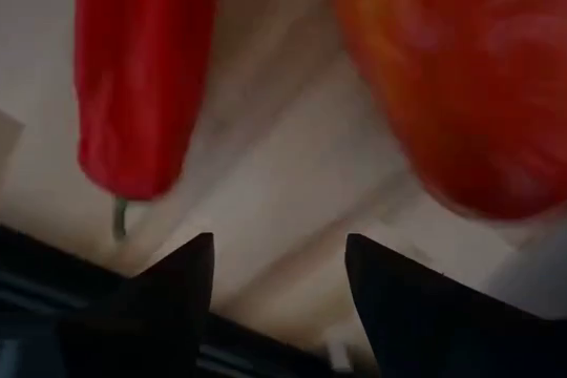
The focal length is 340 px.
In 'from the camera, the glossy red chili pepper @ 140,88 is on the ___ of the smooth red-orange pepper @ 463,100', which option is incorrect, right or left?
right
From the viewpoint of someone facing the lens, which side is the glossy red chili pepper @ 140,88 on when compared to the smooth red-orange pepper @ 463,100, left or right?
right
